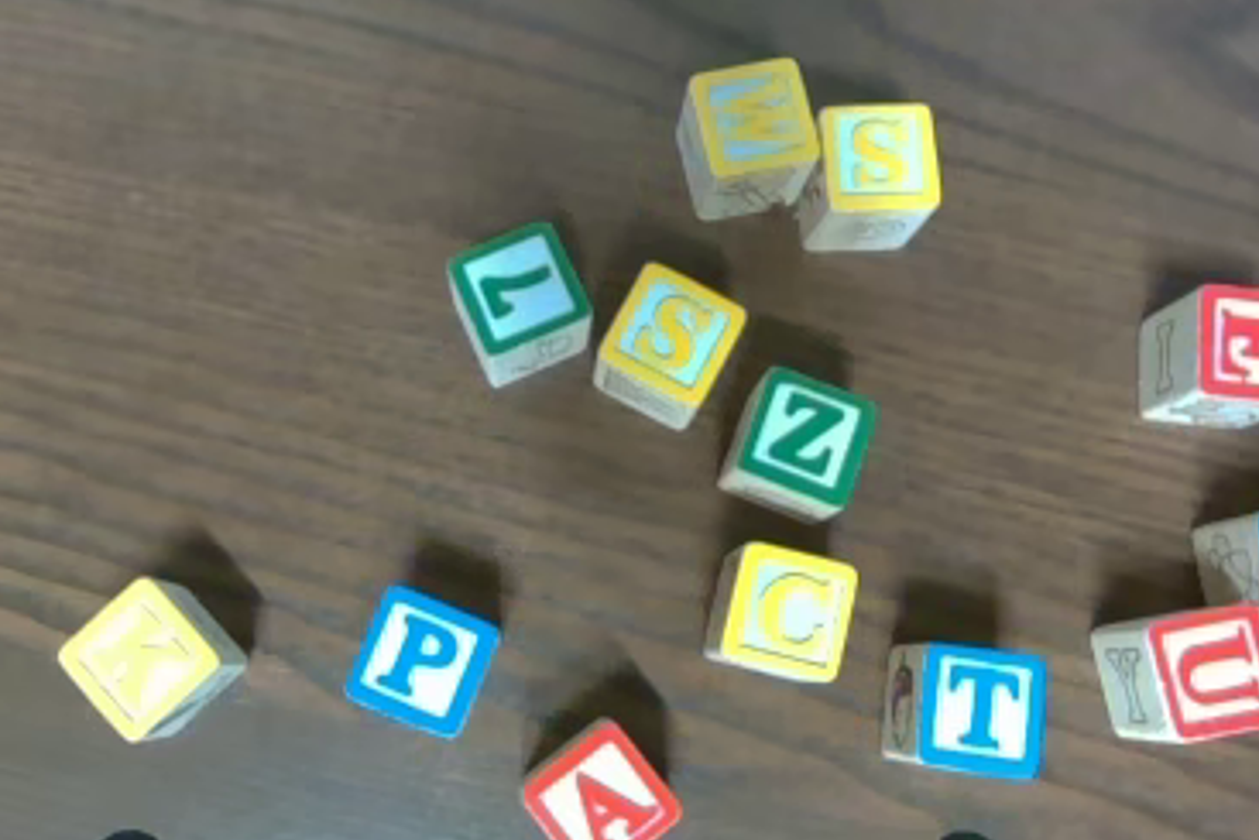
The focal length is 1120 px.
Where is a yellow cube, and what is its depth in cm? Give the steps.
Pixel: (674, 334)
Edges: (633, 407), (699, 287)
Size in pixels = √((699 − 633)² + (407 − 287)²) = 137 px
True size ≈ 3.6 cm
Distance = focal length × true size ÷ size in pixels = 1120 × 3.6 ÷ 137 = 29.4 cm
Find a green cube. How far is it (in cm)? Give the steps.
Pixel: (794, 457)
Edges: (777, 510), (824, 385)
Size in pixels = √((824 − 777)² + (510 − 385)²) = 134 px
True size ≈ 3.4 cm
Distance = focal length × true size ÷ size in pixels = 1120 × 3.4 ÷ 134 = 28.4 cm
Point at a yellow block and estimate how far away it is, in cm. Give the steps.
Pixel: (749, 111)
Edges: (700, 132), (807, 105)
Size in pixels = √((807 − 700)² + (132 − 105)²) = 110 px
True size ≈ 3.0 cm
Distance = focal length × true size ÷ size in pixels = 1120 × 3.0 ÷ 110 = 30.5 cm
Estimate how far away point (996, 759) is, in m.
0.273
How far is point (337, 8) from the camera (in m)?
0.338
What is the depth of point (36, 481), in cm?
31.5
